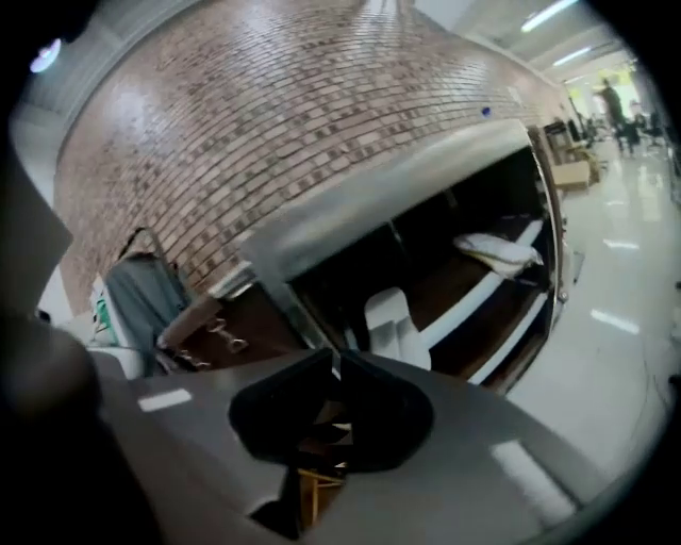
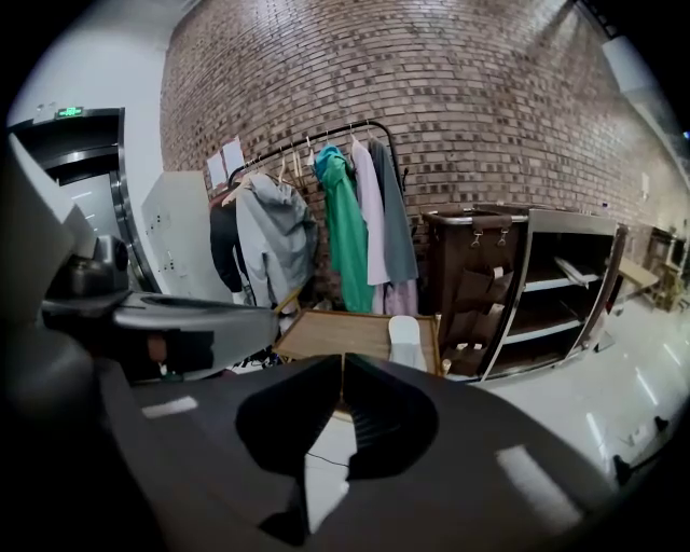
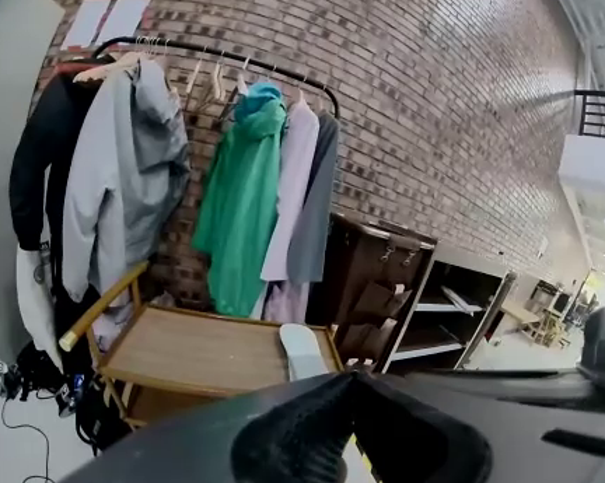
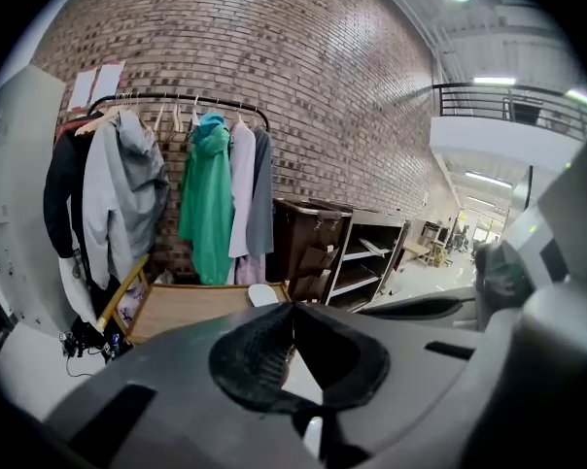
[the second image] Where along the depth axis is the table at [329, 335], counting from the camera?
The scene depth at the table at [329, 335] is 67.5 cm.

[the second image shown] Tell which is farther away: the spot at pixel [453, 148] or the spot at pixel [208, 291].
Looking at the spot at pixel [453, 148] and the spot at pixel [208, 291], the one further back is the spot at pixel [208, 291].

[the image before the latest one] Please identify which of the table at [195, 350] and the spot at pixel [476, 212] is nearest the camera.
The table at [195, 350] and the spot at pixel [476, 212] differ in depth, and the closer of them is the table at [195, 350].

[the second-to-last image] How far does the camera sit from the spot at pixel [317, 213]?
The spot at pixel [317, 213] is at a depth of 64.7 cm.

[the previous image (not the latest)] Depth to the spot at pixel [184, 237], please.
The depth of the spot at pixel [184, 237] is 102.0 cm.

